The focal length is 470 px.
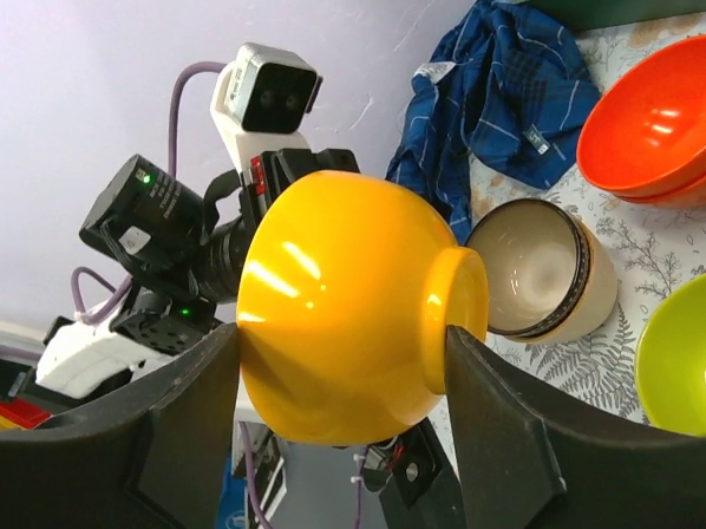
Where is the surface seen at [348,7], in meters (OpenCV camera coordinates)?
(-0.006, -0.357, 0.650)

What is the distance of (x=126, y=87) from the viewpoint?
638 millimetres

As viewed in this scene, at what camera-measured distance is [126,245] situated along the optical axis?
28.1 centimetres

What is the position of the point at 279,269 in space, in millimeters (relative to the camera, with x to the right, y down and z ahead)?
(-23, 2, 143)

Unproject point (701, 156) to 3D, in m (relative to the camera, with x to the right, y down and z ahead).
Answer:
(0.204, -0.063, 0.271)

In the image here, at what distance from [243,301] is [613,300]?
0.32 metres

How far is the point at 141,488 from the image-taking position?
0.234ft

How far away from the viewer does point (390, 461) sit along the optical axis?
566mm

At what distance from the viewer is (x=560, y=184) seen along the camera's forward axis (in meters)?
0.48

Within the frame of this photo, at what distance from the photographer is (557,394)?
89 mm

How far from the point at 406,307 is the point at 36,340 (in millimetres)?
824

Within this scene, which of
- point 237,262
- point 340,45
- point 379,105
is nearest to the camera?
point 237,262

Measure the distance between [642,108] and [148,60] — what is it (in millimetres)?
591

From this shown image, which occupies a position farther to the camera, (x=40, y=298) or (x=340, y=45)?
(x=40, y=298)

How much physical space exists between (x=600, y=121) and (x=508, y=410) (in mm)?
350

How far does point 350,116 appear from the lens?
0.71 meters

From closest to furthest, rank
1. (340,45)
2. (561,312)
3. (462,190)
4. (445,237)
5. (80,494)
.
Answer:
(80,494)
(445,237)
(561,312)
(462,190)
(340,45)

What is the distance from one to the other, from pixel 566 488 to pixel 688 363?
29.2cm

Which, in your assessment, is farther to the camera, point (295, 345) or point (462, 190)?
point (462, 190)

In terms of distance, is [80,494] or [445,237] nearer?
[80,494]

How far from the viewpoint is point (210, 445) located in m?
0.11

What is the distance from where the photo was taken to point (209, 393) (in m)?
0.10

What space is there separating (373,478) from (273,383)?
1.641 feet
